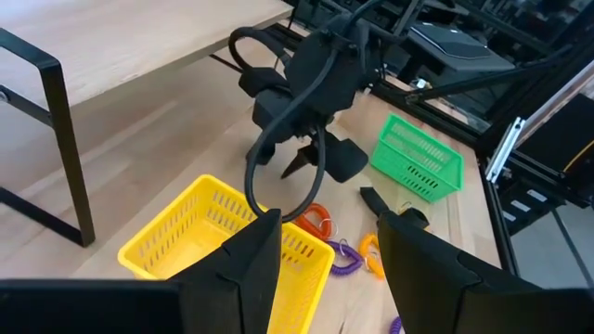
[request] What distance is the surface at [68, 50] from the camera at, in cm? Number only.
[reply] 22.8
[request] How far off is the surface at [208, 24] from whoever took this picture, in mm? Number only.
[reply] 357
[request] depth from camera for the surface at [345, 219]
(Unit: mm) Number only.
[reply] 434
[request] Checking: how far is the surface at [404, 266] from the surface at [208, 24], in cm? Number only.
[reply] 36.7
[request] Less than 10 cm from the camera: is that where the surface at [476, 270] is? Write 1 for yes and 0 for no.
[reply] 1
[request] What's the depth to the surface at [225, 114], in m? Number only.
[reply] 0.494
